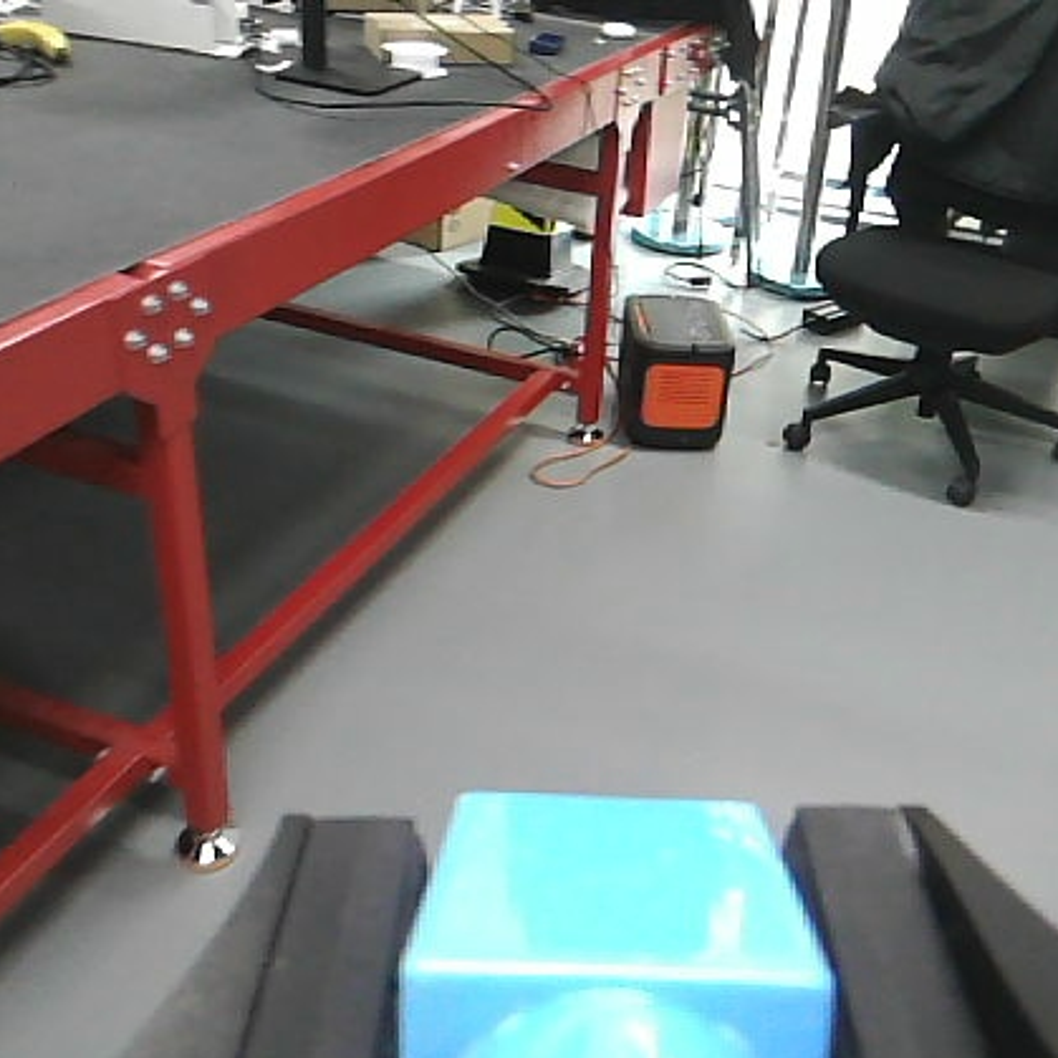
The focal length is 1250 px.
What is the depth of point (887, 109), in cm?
253.3
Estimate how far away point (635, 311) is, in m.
2.624
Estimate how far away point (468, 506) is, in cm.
235.7
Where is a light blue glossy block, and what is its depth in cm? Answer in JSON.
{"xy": [617, 986], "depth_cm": 8.3}
